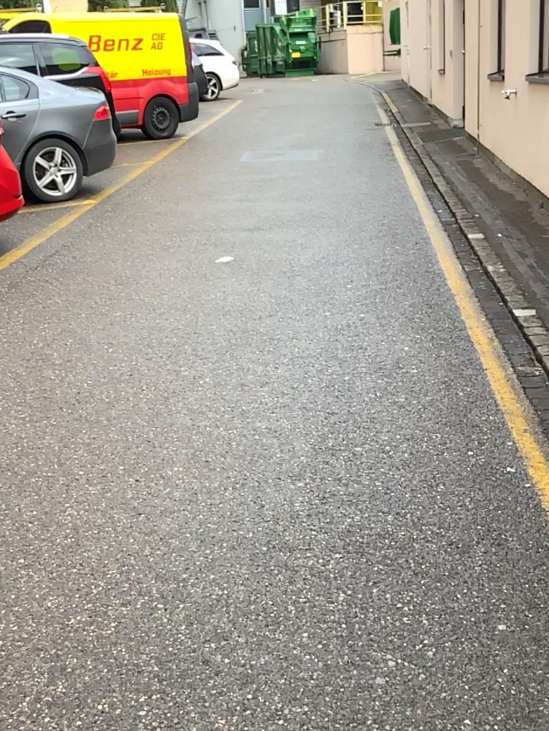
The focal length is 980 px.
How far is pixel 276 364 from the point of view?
4.79 metres

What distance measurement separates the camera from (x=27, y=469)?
12.5 feet

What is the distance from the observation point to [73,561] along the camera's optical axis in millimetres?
3083

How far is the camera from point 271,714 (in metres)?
2.34

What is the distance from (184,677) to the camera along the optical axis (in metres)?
2.49

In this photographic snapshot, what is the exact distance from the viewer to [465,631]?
263 centimetres

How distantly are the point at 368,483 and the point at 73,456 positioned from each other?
120cm

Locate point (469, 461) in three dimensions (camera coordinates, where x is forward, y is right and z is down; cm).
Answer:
(369, 74, 36)

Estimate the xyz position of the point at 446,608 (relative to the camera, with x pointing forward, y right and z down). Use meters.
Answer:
(2.75, 0.49, 0.70)

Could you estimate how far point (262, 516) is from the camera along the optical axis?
334 cm

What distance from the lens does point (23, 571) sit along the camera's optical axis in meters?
3.04

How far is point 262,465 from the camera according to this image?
12.3ft

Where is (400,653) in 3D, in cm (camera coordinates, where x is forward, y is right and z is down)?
(255, 34, 77)
